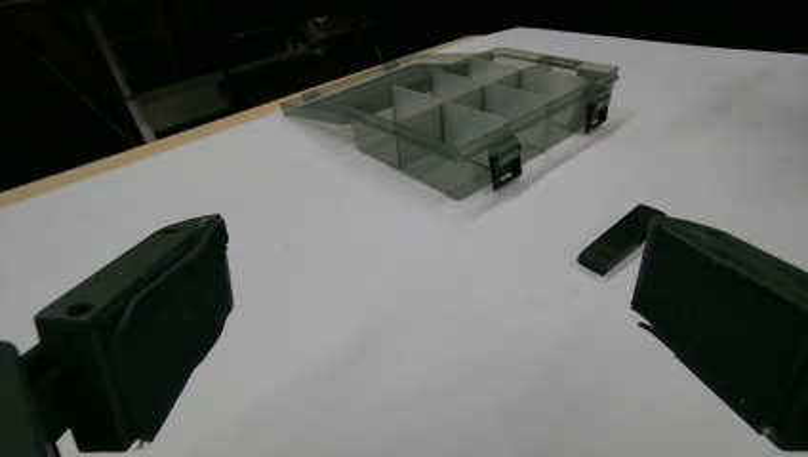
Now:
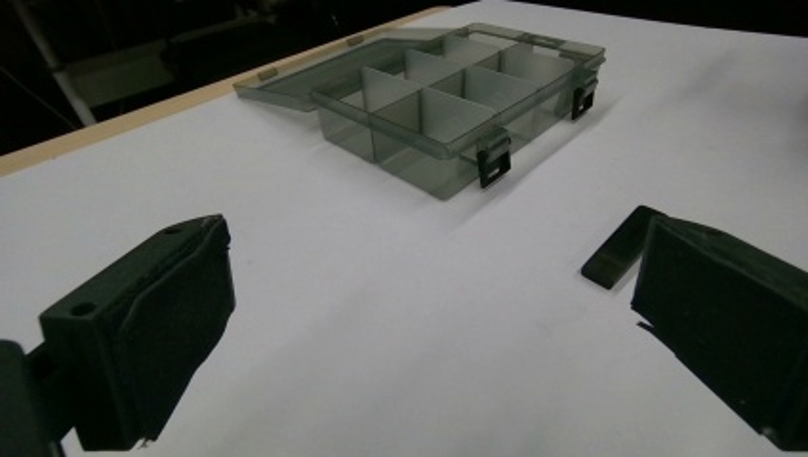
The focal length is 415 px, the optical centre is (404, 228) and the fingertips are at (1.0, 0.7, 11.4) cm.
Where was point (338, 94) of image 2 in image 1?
[371, 109]
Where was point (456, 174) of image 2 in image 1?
[472, 177]
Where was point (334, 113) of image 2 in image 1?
[366, 125]
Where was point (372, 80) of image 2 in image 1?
[400, 97]
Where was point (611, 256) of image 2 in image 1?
[606, 246]
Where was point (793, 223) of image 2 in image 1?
[792, 224]
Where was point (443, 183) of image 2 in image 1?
[459, 185]
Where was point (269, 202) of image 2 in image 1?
[304, 201]
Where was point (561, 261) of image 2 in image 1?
[560, 252]
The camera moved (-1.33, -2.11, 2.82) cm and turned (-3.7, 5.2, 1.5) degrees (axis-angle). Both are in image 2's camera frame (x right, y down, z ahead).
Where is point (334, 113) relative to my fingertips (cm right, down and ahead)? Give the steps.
In image 1: (366, 125)
Lens distortion: small
Without the rotation = (366, 125) rotated by (3.7, -5.2, -1.5) degrees = (323, 96)
Parallax in y = 96 − 113 = -17 px
Pixels from centre = 96 − 228 = -132 px
Depth = (focal length × move down − pixels from centre × move ahead) ÷ parallax = (415 × (-2.11) − (-132) × 2.82) ÷ (-17) = (-875.65 − (-372.24)) ÷ (-17) = -503.41 ÷ (-17) = 29.6 cm
Right of the camera = (x − centre x) × depth ÷ focal length = (334 − 404) × 29.6 ÷ 415 = -5.0 cm
Down from the camera = (y − centre y) × depth ÷ focal length = (113 − 228) × 29.6 ÷ 415 = -8.2 cm
From the fingertips = (right, down, depth) − fingertips = (-5.0, -8.2, 29.6) − (1.0, 0.7, 11.4) = (-6.0, -8.9, 18.2) cm
Between the fingers? no
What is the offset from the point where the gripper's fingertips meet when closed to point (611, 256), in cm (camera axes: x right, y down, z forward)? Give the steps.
In image 1: (606, 246)
Lens distortion: small
Without the rotation = (606, 246) rotated by (3.7, -5.2, -1.5) degrees = (561, 214)
Parallax in x = 561 − 611 = -50 px
Pixels from centre = 561 − 404 = 157 px
Depth = (focal length × move right − pixels from centre × move ahead) ÷ parallax = (415 × (-1.33) − 157 × 2.82) ÷ (-50) = (-551.95 − 442.74) ÷ (-50) = -994.69 ÷ (-50) = 19.9 cm
Right of the camera = (x − centre x) × depth ÷ focal length = (611 − 404) × 19.9 ÷ 415 = 9.9 cm
Down from the camera = (y − centre y) × depth ÷ focal length = (256 − 228) × 19.9 ÷ 415 = 1.3 cm
From the fingertips = (right, down, depth) − fingertips = (9.9, 1.3, 19.9) − (1.0, 0.7, 11.4) = (8.9, 0.6, 8.5) cm
Between the fingers? no
